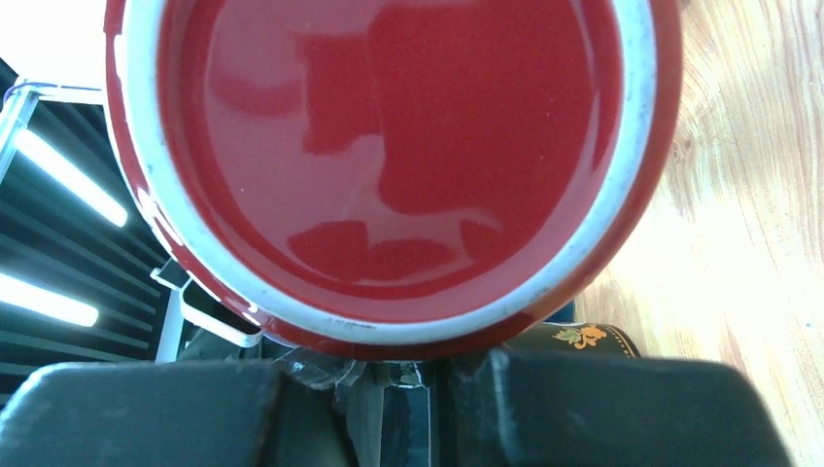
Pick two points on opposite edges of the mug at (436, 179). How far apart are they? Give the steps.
Actual size ≈ 9.7 cm
Endpoints: (125, 179), (657, 179)
Size in the image = 657 - 125 = 532 px
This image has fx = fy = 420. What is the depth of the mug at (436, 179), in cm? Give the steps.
Depth = focal length × actual size / size in the image = 420 × 9.7 / 532 = 7.7 cm
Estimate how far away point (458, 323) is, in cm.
7.4
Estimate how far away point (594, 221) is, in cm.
7.5
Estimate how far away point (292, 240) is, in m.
0.079
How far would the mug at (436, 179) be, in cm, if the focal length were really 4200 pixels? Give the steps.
Depth = focal length × actual size / size in the image = 4200 × 9.7 / 532 = 76.6 cm
